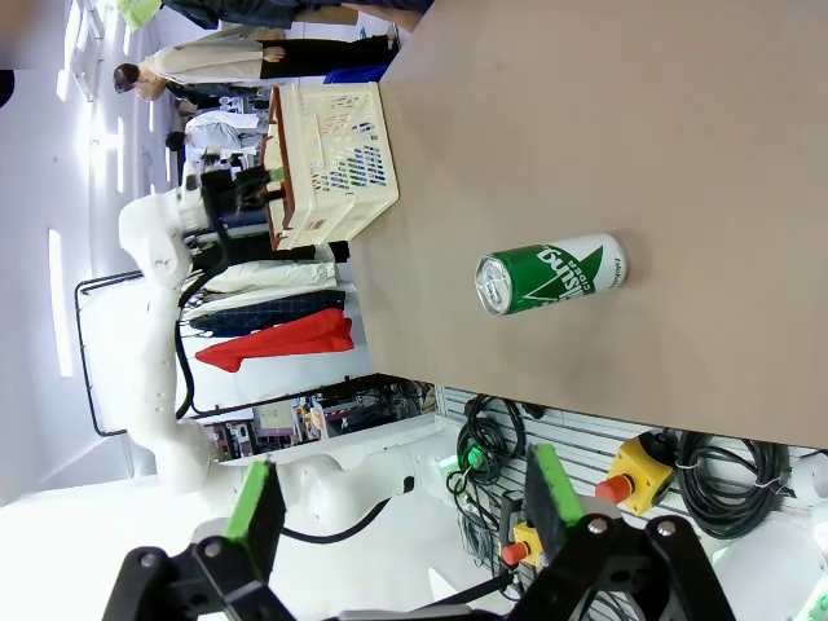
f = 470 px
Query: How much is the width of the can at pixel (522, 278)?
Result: 0.047 meters
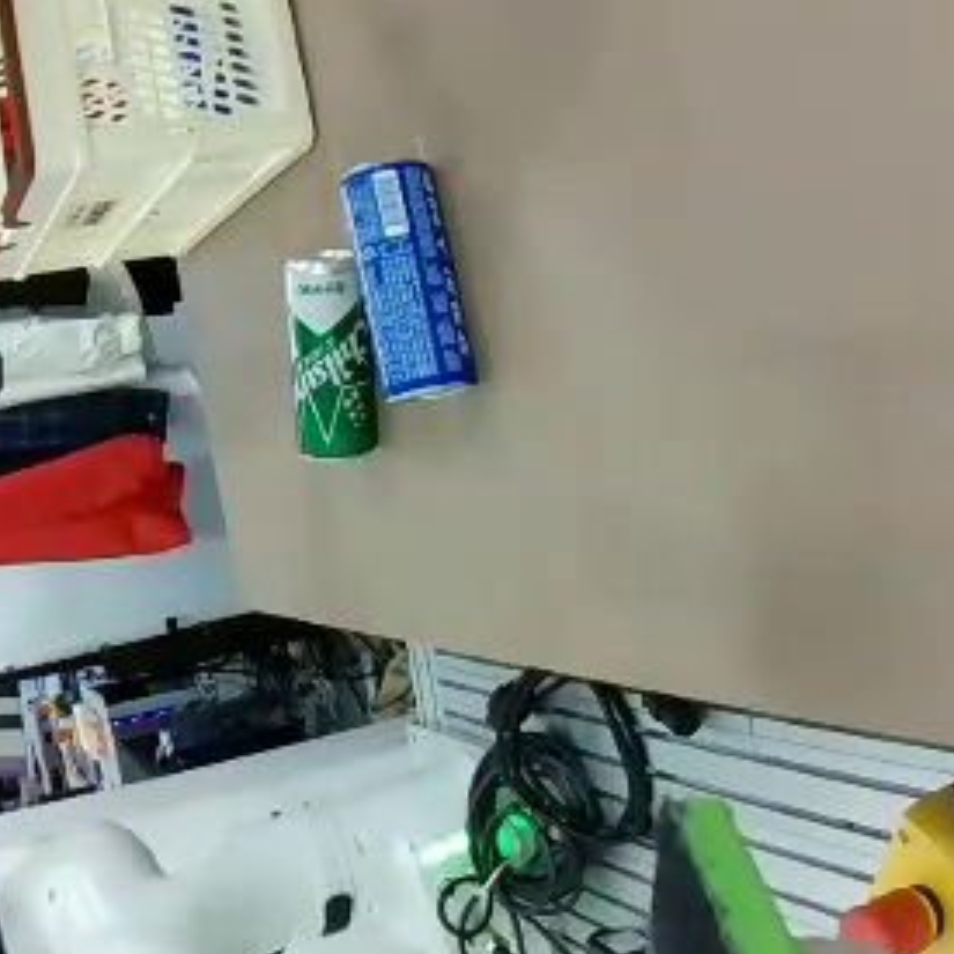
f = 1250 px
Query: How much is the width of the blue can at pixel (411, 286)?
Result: 0.053 meters
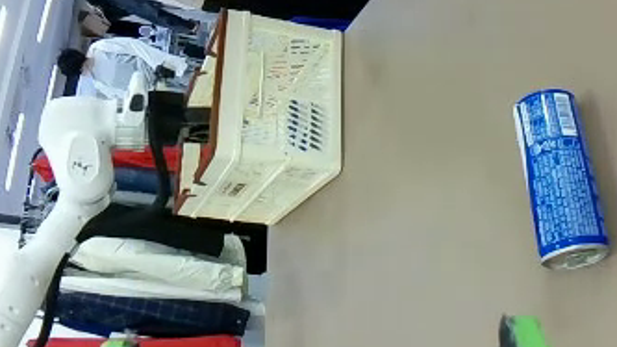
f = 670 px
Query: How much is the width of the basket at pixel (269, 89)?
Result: 0.197 meters
